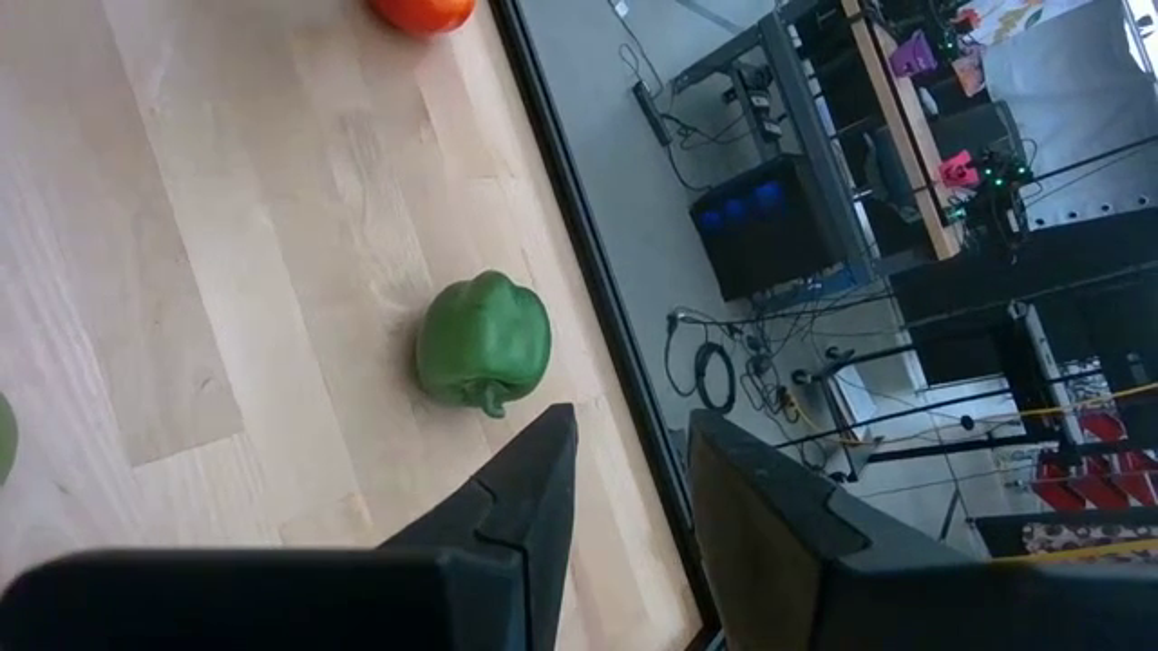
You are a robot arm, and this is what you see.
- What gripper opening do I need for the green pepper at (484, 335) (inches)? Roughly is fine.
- 3 inches.
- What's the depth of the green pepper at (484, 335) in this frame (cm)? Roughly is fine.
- 34 centimetres.
